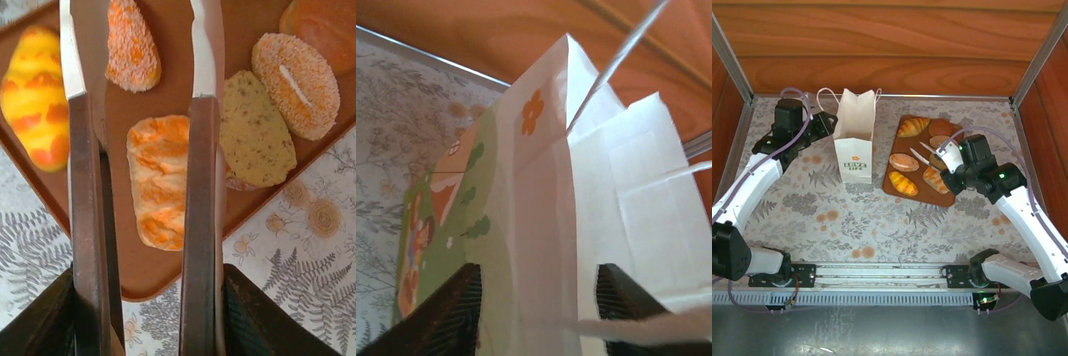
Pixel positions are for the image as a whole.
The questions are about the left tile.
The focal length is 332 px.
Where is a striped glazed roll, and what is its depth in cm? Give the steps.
Location: (160, 178)
Opposite edges: (152, 246), (158, 117)
Apparent size = √((158 - 152)² + (246 - 117)²) = 129 px
True size ≈ 10.5 cm
Distance from the camera = focal length · true size / apparent size = 332 · 10.5 / 129 = 27.0 cm
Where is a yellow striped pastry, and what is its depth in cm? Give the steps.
Location: (34, 97)
Opposite edges: (24, 30), (41, 170)
Apparent size = √((41 - 24)² + (170 - 30)²) = 141 px
True size ≈ 11.9 cm
Distance from the camera = focal length · true size / apparent size = 332 · 11.9 / 141 = 28.0 cm
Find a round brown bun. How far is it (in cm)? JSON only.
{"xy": [333, 19], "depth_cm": 31.3}
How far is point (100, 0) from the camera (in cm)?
11.7
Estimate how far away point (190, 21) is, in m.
0.33
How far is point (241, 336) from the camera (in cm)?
7.2
